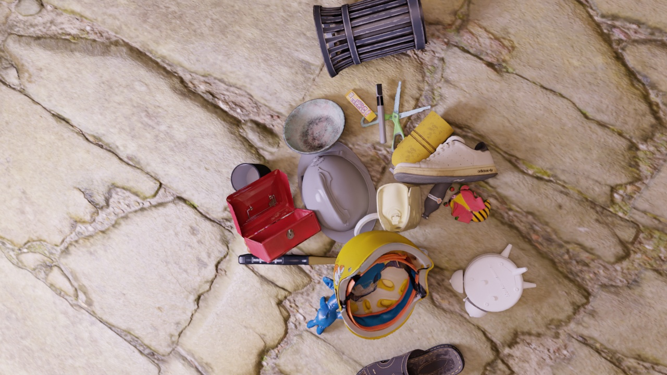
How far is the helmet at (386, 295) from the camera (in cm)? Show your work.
Opposite edges: (381, 230), (381, 337)
Real size ≈ 23.1 cm
Size in the image = 337 − 230 = 107 px
Focal length ≈ 480 px
Distance from the camera = focal length × real size / size in the image = 480 × 23.1 / 107 = 103.6 cm
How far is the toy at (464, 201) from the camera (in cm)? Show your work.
Opposite edges: (455, 193), (482, 221)
Real size ≈ 9.0 cm
Size in the image = √((482 − 455)² + (221 − 193)²) = 39 px
Distance from the camera = focal length × real size / size in the image = 480 × 9.0 / 39 = 110.8 cm
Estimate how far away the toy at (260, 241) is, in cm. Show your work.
Opposite edges: (244, 240), (274, 223)
Real size ≈ 8.9 cm
Size in the image = √((274 − 244)² + (240 − 223)²) = 34 px
Distance from the camera = focal length × real size / size in the image = 480 × 8.9 / 34 = 125.6 cm
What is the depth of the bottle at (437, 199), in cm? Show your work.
Opposite edges: (445, 182), (424, 218)
Real size ≈ 9.6 cm
Size in the image = √((445 − 424)² + (218 − 182)²) = 42 px
Distance from the camera = focal length × real size / size in the image = 480 × 9.6 / 42 = 109.7 cm
